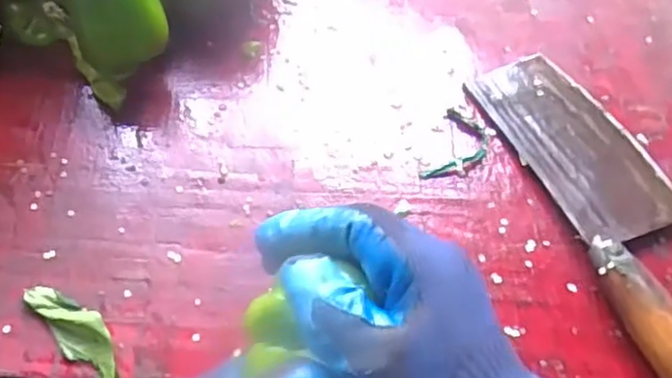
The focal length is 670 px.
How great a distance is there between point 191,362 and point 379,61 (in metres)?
0.259

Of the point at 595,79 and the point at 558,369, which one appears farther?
the point at 595,79

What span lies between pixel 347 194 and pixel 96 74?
0.666 ft

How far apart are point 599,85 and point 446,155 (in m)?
0.133

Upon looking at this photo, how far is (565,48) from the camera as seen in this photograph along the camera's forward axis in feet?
1.747

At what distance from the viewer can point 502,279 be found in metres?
0.444

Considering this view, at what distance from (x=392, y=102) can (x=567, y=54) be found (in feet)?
0.469

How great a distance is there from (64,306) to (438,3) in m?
0.361

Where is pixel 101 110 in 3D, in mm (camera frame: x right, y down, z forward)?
(-170, -57, 465)

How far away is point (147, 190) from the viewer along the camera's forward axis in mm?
443

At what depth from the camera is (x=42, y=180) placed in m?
0.436

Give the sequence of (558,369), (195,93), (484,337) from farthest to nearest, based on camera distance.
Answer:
(195,93) > (558,369) > (484,337)

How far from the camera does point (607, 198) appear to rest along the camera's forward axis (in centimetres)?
47.2

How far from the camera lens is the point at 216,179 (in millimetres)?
452

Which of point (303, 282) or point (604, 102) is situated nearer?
point (303, 282)

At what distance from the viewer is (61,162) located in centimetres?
44.5

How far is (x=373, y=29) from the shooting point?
0.524 meters

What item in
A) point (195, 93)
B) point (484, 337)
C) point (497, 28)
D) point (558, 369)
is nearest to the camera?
point (484, 337)

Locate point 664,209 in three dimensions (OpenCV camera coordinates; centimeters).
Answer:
(20.8, 1.2, 46.7)

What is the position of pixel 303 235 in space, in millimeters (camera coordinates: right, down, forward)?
(-16, 21, 315)

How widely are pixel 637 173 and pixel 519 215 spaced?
0.288ft

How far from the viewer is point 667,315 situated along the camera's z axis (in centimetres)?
41.2

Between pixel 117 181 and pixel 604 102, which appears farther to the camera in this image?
pixel 604 102
